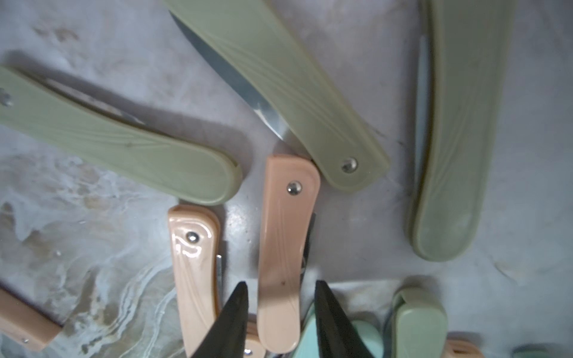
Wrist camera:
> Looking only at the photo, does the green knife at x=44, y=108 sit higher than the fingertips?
yes
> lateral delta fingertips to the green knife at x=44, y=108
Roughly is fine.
left: 9 centimeters
